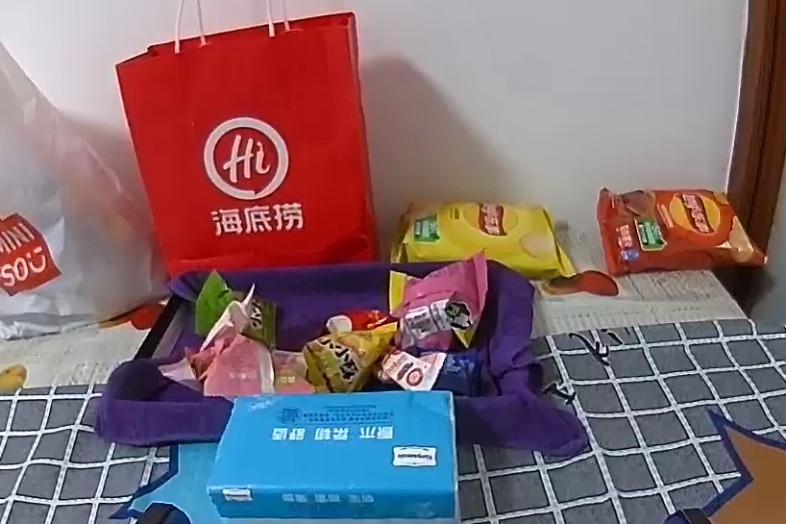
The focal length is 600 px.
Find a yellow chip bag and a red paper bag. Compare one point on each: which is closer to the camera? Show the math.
Yellow chip bag: at (518, 237), depth ≈ 63.9 cm
Red paper bag: at (246, 124), depth ≈ 52.4 cm
Compare the depths: 52.4 < 63.9
Closer to the camera: red paper bag
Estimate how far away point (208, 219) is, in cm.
58.4
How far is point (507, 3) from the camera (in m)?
0.577
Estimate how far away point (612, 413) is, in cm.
46.3
